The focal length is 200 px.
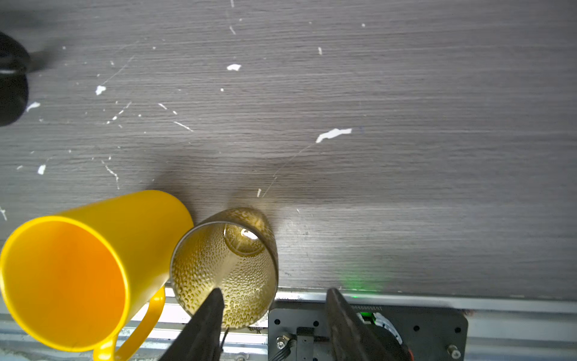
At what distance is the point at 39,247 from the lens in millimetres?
133

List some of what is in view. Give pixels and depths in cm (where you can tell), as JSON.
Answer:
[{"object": "olive-brown glass", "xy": [227, 269]}, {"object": "yellow mug", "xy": [78, 269], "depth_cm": 15.4}]

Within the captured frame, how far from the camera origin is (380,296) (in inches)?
8.16

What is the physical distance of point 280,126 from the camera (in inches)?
7.47

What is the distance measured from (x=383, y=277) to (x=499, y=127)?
16.4cm

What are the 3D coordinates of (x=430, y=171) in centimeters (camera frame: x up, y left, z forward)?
(0.9, -14.1, 18.6)

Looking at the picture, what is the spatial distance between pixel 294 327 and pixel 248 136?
0.19 metres

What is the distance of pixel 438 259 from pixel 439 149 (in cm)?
10.0

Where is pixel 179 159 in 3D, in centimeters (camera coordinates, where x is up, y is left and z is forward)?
(2.1, 9.7, 20.0)

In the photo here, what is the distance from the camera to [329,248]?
0.20 m

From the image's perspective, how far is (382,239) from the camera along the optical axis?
19.9 cm

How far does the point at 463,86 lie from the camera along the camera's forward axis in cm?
17.5

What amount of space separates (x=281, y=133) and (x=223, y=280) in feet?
0.43

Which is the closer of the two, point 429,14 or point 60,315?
point 60,315

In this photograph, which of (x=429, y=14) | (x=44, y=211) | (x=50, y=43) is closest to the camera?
(x=429, y=14)

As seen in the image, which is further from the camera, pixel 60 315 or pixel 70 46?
pixel 70 46

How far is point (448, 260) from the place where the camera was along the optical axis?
197 millimetres

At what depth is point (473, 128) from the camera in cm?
17.9
